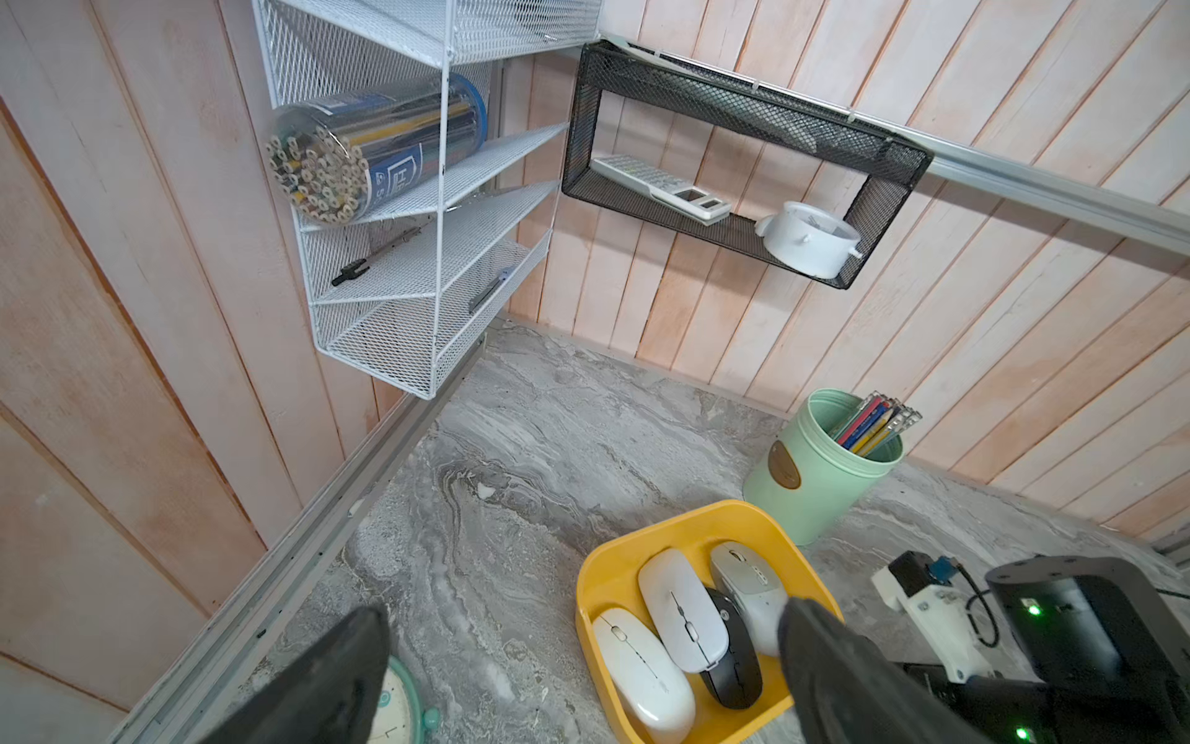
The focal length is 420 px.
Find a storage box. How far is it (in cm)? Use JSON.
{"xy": [729, 520], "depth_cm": 46.0}
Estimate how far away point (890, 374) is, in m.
0.62
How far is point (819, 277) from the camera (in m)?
0.43
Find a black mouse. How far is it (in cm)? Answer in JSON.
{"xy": [733, 680], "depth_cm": 36.9}
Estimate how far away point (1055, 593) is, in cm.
23.8
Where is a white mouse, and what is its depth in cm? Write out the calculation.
Position in the image: (683, 613)
Edges: (655, 626), (709, 597)
Size in the image = √((709 - 655)² + (626 - 597)²) = 61 px
Physical size ≈ 5.5 cm
Depth = focal length · physical size / size in the image = 420 · 5.5 / 61 = 37.9 cm
